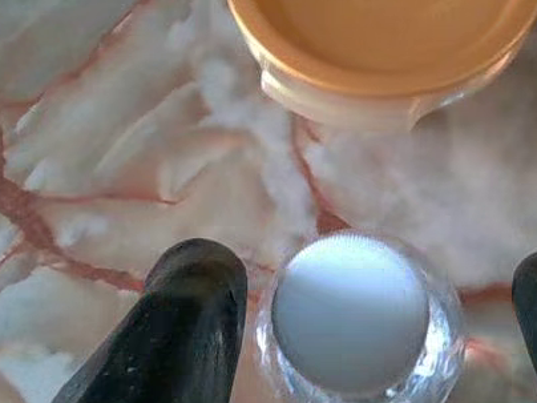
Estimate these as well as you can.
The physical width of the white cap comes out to 3.0 centimetres.
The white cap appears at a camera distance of 10.3 centimetres.
